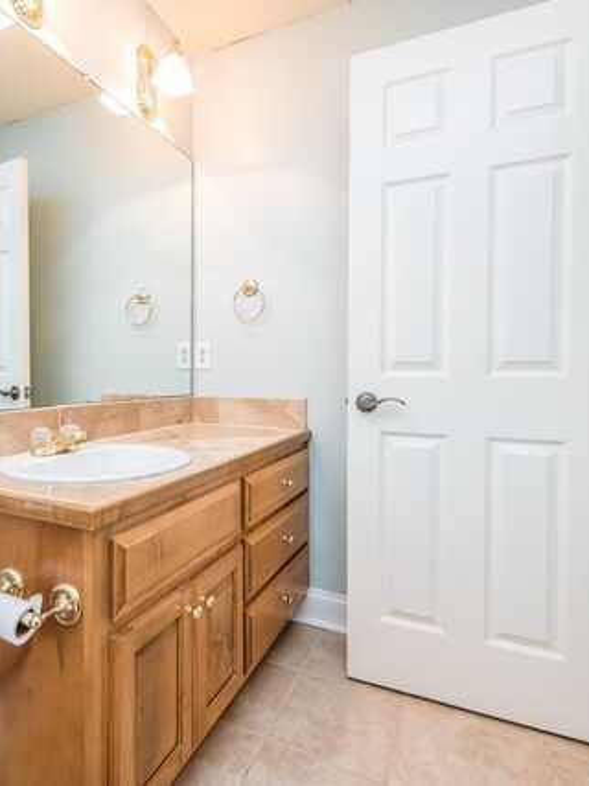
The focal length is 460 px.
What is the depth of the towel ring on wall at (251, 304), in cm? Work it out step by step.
Endpoints: (249, 278), (249, 324)
Actual size ≈ 18.9 cm
Size in the image = 324 − 278 = 46 px
Depth = focal length × actual size ÷ size in the image = 460 × 18.9 ÷ 46 = 189.0 cm
